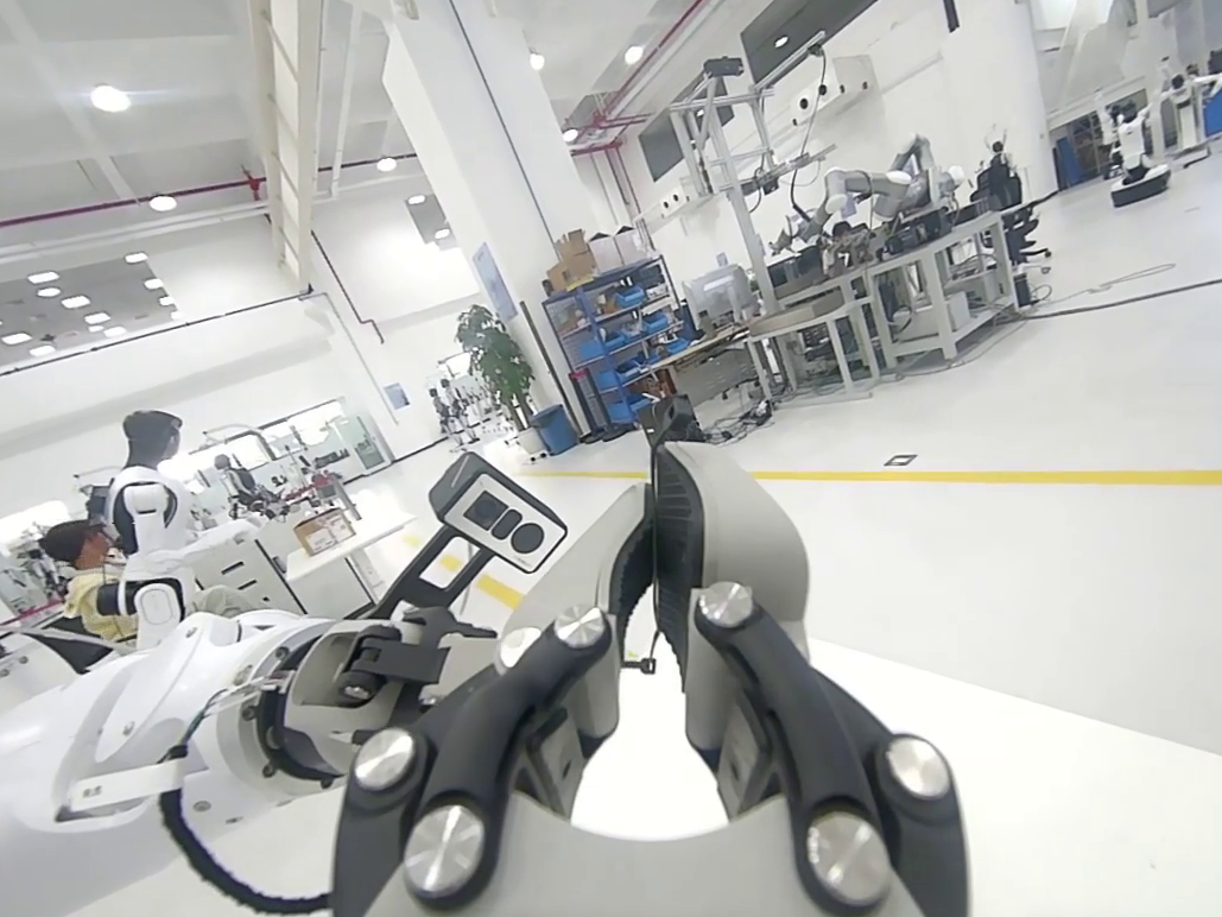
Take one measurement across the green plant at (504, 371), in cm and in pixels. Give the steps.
True size ~ 124.5 cm
Edges: (462, 314), (533, 411)
Size in the image = sqrt((533 - 462)**2 + (411 - 314)**2) = 120 px
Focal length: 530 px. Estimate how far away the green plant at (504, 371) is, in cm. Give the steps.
Depth = focal length * true size / size in the image = 530 * 124.5 / 120 = 549.9 cm
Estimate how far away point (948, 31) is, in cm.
586.4
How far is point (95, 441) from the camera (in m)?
5.684
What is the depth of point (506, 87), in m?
4.996
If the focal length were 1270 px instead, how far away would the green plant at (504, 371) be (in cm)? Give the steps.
Depth = focal length * true size / size in the image = 1270 * 124.5 / 120 = 1317.6 cm
